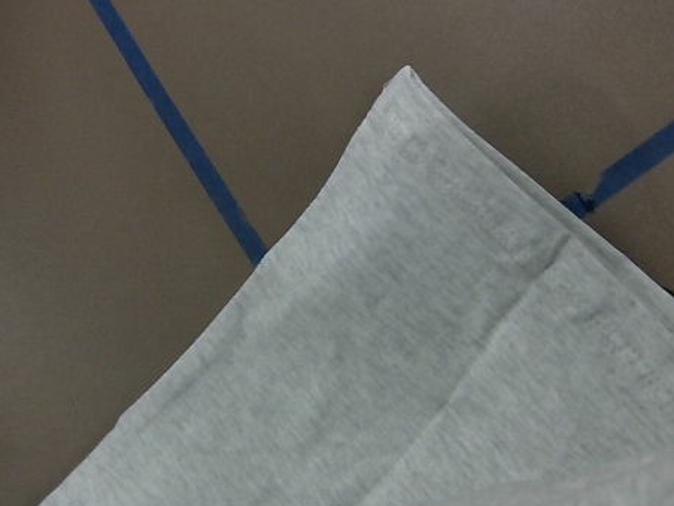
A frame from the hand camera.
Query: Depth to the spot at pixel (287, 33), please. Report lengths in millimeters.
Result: Roughly 316 mm
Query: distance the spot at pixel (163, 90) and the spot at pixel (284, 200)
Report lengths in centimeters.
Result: Roughly 8.7 cm
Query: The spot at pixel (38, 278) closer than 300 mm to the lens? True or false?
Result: False
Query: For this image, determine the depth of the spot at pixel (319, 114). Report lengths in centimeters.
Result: Roughly 30.6 cm
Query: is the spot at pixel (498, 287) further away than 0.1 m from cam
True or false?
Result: True
